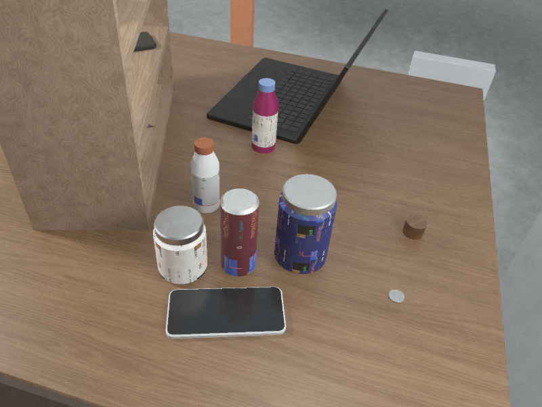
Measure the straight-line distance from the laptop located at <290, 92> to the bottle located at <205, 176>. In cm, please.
43.5 centimeters
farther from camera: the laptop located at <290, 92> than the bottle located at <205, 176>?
Yes
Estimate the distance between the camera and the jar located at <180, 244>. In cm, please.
64.6 centimeters
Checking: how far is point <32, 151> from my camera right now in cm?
66.7 centimeters
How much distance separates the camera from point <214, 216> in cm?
81.3 centimeters
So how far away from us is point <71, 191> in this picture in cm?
71.8 centimeters
